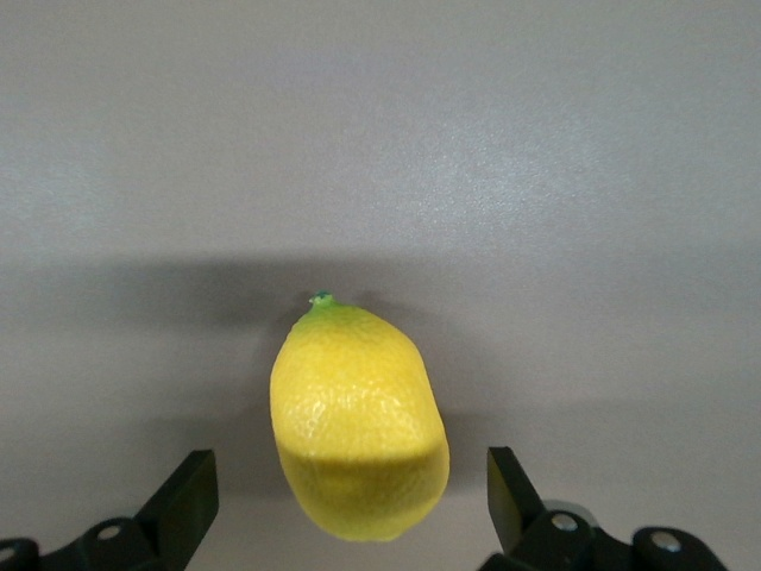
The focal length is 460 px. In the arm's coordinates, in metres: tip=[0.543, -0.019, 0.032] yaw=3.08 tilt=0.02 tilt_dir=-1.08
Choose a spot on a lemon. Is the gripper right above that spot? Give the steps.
Lemon: at (360, 439)
Spot straight below the gripper: (352, 454)
Error right in the image ≈ 0.004 m
Error up in the image ≈ 0.013 m
Image right, in the arm's axes = (cos(yaw), sin(yaw)) = (cos(3.08), sin(3.08)) = (-0.998, 0.062)
Image up, in the arm's axes = (-sin(yaw), cos(yaw)) = (-0.062, -0.998)
Move = error right × image right + error up × image up = 0.004 × (-0.998, 0.062) + 0.013 × (-0.062, -0.998) = (-0.005, -0.013) m
Goal = tip + move = (0.543, -0.019) + (-0.005, -0.013) = (0.538, -0.032) m
Distance to move = √((-0.005)² + (-0.013)²) = 0.014 m
Lined up (within 0.02 m)? 0.014 < 0.02, so yes
